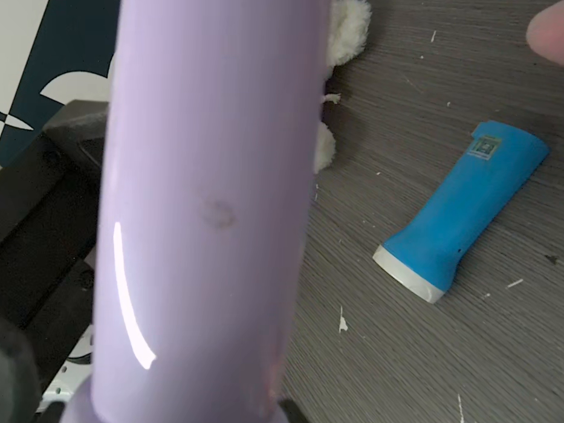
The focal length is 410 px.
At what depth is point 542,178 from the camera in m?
0.306

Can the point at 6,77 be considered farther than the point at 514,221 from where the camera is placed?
Yes

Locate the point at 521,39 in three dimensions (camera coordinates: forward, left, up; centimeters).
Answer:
(33.8, -16.5, 11.7)

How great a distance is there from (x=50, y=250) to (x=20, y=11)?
1.485 feet

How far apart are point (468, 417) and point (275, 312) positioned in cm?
28.0

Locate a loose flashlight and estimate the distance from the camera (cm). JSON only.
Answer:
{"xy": [462, 213], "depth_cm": 30.5}

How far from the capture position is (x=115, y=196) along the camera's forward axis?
58 mm

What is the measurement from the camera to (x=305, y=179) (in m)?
0.066

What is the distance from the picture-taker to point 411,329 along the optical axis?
0.339 metres

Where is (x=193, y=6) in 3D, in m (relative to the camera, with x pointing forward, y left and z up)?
(0.053, 0.012, 0.026)

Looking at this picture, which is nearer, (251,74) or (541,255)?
(251,74)

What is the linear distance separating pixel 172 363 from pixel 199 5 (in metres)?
0.048

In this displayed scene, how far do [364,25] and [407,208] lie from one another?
17.8 centimetres

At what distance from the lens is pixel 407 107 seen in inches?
15.36

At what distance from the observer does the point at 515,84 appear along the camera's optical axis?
1.094 ft

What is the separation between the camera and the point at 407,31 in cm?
41.4

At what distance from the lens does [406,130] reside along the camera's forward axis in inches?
15.19

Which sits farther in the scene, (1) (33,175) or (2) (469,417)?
(2) (469,417)
